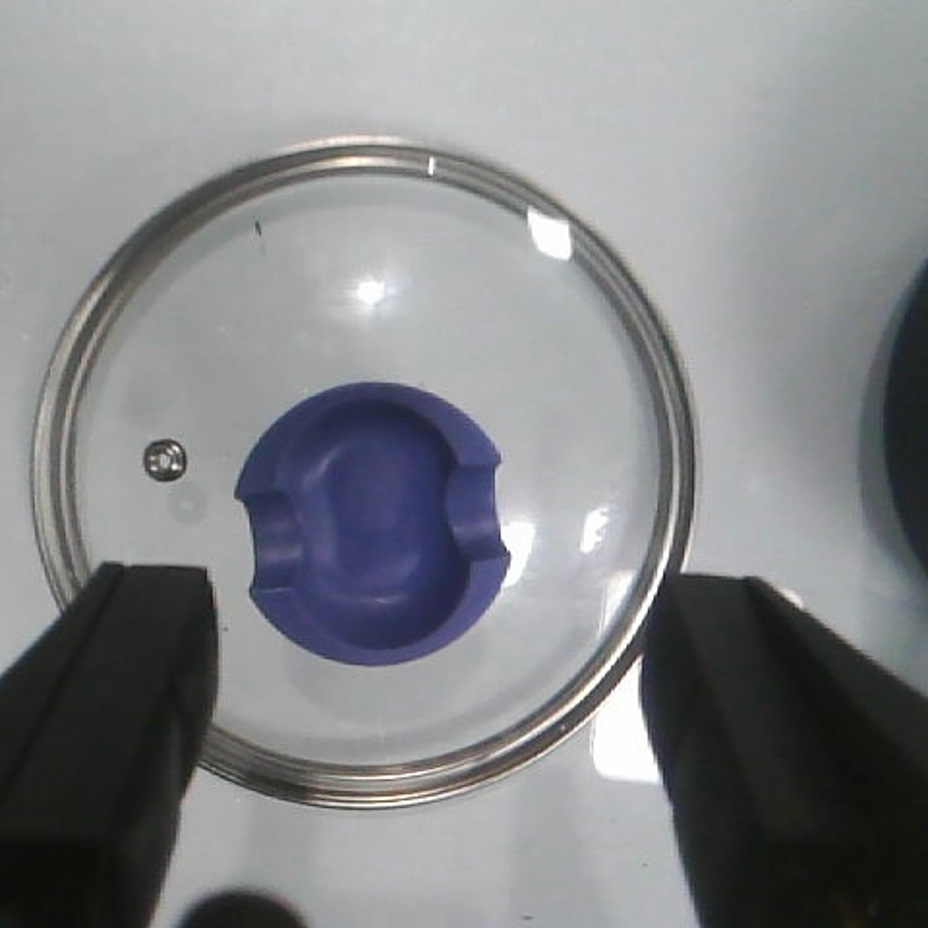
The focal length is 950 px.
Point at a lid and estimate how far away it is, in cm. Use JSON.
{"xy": [488, 497], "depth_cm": 20.5}
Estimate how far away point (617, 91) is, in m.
0.250
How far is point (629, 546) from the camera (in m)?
0.263
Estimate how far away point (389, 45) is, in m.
0.245
